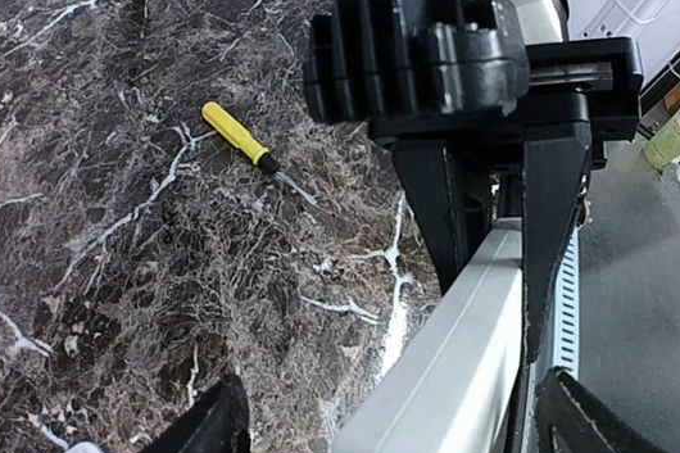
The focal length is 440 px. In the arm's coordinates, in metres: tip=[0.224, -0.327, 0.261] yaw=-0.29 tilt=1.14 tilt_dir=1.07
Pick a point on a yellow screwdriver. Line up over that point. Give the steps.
Yellow screwdriver: at (236, 135)
Spot straight below the gripper: (394, 396)
Gap right in the picture ≈ -0.055 m
Gap up in the picture ≈ 0.256 m
Picture right, in the arm's axes = (cos(yaw), sin(yaw)) = (cos(-0.29), sin(-0.29)) = (0.958, -0.286)
Picture up, in the arm's axes = (-sin(yaw), cos(yaw)) = (0.286, 0.958)
Move = gap right × picture right + gap up × picture up = -0.055 × (0.958, -0.286) + 0.256 × (0.286, 0.958) = (0.021, 0.261) m
Target = tip + move = (0.224, -0.327) + (0.021, 0.261) = (0.245, -0.066) m
Distance to move = √(0.021² + 0.261²) = 0.262 m
Lined up to begin with (within 0.02 m)? 0.262 ≥ 0.02, so no
